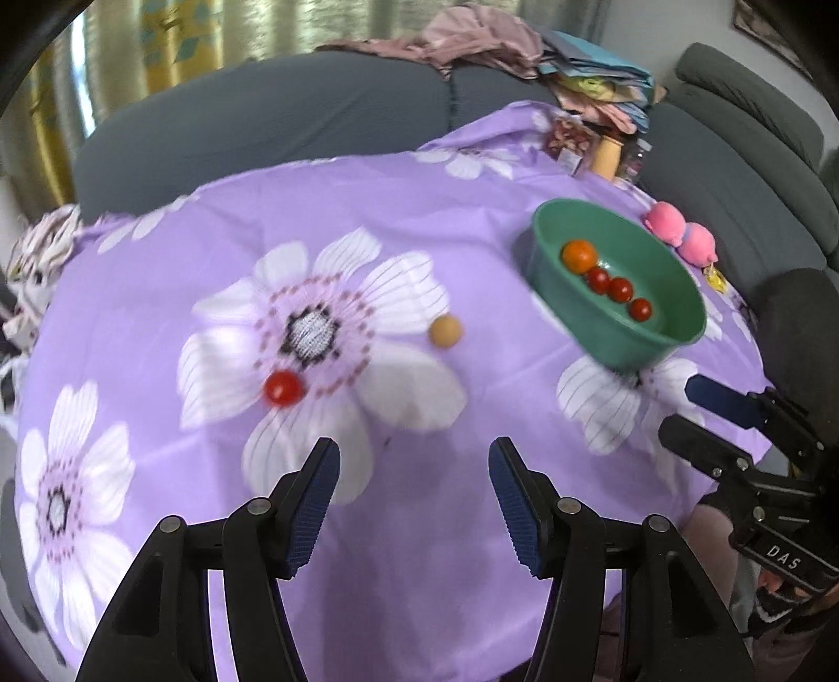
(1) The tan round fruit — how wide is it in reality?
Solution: 1.1in
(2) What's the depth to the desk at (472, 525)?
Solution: 7.1in
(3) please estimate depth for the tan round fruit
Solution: 9.8in
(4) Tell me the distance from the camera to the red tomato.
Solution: 8.2in
